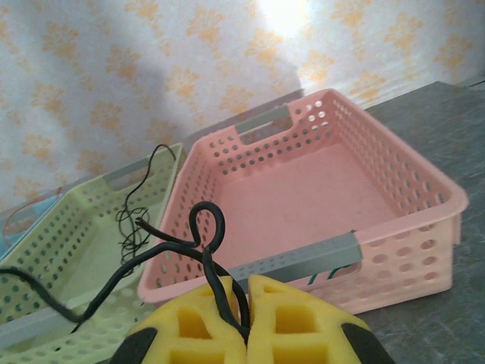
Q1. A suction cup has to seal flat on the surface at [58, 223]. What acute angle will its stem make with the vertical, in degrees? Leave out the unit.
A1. 86

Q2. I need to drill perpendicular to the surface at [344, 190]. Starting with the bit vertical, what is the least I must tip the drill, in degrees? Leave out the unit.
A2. 1

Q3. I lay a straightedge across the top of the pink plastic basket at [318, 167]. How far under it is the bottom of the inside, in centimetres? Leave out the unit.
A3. 8.0

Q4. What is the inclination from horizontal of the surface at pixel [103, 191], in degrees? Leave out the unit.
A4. 85

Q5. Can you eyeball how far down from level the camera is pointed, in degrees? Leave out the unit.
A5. 27

